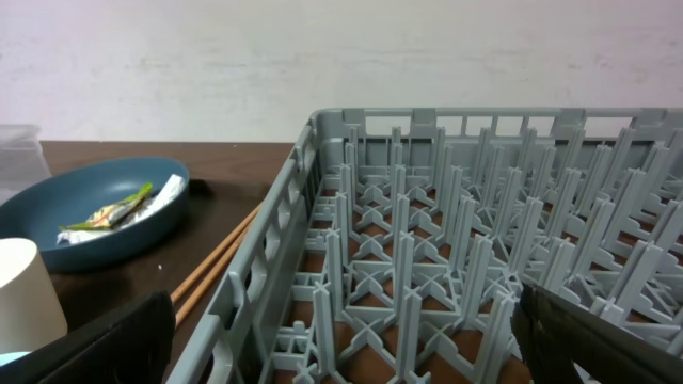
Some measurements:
**Question:** What distance is the small white cup from the robot's fingertips?
**Answer:** Roughly 10.9 inches

